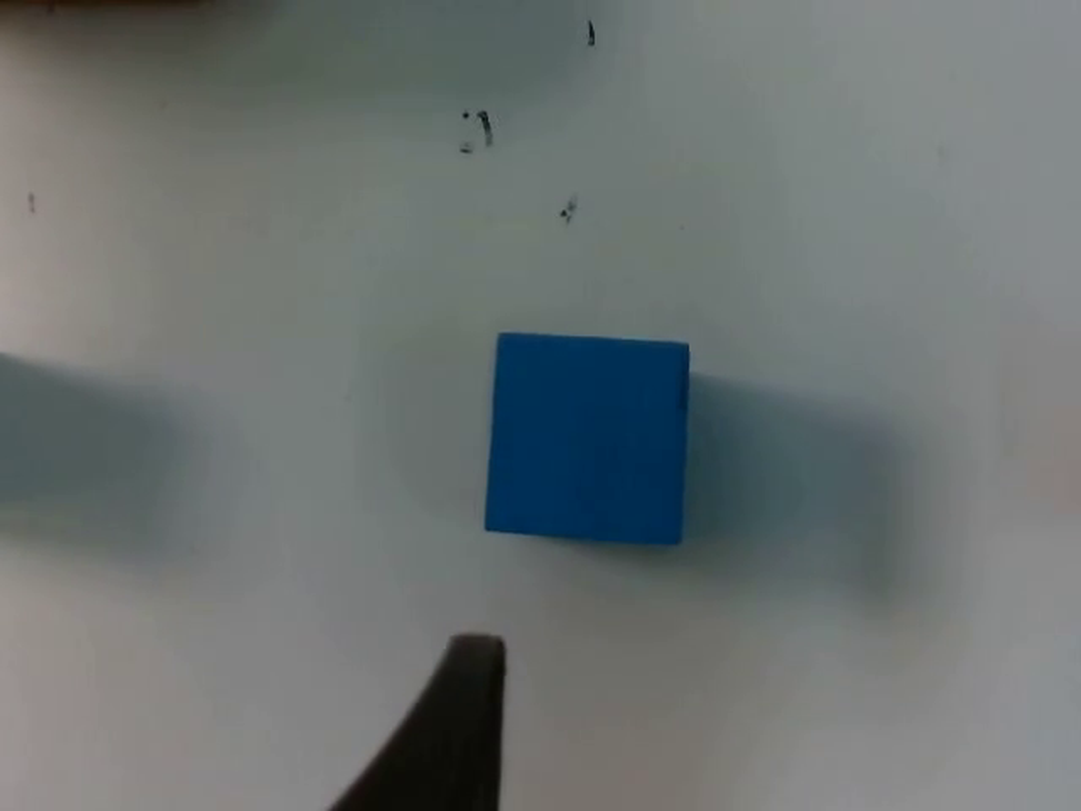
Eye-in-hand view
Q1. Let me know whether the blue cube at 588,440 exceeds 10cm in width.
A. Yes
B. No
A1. B

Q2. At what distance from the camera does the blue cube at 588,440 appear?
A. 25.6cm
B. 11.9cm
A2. A

